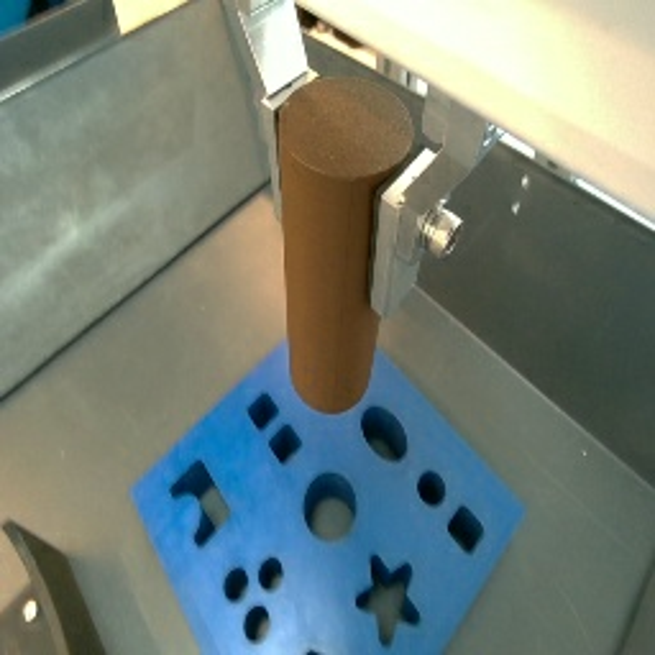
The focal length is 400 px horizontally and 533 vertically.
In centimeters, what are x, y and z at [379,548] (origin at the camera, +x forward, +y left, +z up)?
(30.4, -4.6, -12.7)

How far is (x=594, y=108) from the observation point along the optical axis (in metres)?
0.062

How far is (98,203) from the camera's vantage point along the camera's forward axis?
481 millimetres

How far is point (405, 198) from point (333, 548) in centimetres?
25.2

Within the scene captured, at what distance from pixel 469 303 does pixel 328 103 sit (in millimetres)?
352

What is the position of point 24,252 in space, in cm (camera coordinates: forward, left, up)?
(44.4, 33.2, 6.3)

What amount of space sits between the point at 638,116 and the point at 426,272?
413 mm

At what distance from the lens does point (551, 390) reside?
1.318 feet

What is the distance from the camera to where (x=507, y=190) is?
34.4 centimetres

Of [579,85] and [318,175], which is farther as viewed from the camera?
[318,175]

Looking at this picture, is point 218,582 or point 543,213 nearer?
point 218,582

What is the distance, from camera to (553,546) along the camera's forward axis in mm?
345

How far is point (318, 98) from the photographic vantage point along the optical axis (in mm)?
126

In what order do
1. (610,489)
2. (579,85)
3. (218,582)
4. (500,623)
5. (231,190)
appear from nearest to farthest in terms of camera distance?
1. (579,85)
2. (218,582)
3. (500,623)
4. (610,489)
5. (231,190)

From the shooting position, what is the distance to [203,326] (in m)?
0.477

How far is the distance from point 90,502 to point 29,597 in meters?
0.070

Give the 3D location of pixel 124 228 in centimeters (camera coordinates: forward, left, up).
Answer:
(49.7, 24.5, 9.2)

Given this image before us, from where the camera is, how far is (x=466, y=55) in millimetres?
73

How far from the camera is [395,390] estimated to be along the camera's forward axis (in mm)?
366

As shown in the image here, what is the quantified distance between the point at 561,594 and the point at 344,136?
1.161 ft

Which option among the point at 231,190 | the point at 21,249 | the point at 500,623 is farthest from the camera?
the point at 231,190

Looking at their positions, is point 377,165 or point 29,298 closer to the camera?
point 377,165

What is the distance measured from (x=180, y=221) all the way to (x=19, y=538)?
12.76 inches
